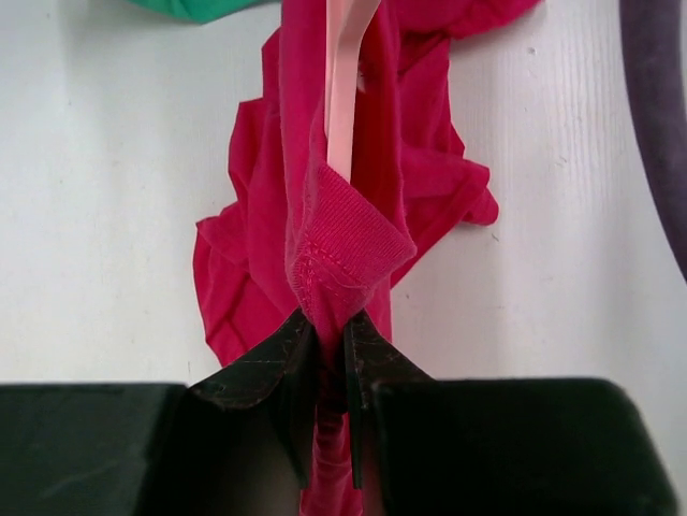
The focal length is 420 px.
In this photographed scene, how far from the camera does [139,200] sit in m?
0.394

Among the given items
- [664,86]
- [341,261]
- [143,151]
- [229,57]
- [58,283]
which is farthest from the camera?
[58,283]

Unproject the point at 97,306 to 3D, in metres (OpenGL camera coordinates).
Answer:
(-0.248, -0.042, -0.414)

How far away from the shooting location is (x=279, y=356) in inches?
3.69

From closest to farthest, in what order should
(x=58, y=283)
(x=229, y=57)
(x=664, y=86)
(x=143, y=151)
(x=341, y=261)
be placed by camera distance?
(x=341, y=261) → (x=664, y=86) → (x=229, y=57) → (x=143, y=151) → (x=58, y=283)

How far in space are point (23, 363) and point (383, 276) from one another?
488 millimetres

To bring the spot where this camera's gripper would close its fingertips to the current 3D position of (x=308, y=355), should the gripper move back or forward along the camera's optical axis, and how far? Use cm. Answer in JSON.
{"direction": "back", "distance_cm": 4.1}

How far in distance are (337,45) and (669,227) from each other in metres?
0.306

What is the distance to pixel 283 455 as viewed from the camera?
73mm

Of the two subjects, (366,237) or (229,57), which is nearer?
(366,237)

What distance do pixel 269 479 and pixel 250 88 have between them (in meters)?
0.356

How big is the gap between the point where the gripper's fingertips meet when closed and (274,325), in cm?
22.8

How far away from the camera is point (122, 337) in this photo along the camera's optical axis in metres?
0.409

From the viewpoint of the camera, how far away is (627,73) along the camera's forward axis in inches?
11.69

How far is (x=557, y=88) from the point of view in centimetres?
30.8

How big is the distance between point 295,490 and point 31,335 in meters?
0.472

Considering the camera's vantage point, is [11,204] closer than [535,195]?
No

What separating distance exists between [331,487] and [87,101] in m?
0.430

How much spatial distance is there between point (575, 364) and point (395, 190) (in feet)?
0.872

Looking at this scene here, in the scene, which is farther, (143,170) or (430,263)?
(143,170)

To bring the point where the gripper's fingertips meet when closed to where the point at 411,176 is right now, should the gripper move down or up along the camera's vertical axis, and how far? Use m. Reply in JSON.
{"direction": "up", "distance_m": 0.075}

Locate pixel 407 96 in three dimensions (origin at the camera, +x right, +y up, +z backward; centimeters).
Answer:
(4.5, 12.5, -31.1)

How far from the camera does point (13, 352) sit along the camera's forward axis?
443mm

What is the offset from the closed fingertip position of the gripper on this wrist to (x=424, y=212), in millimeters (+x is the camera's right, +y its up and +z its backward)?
(63, 54, -157)

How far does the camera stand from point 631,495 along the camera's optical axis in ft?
0.093

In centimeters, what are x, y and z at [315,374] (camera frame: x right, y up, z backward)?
(-0.9, -3.2, -12.2)

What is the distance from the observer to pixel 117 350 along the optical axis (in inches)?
16.21
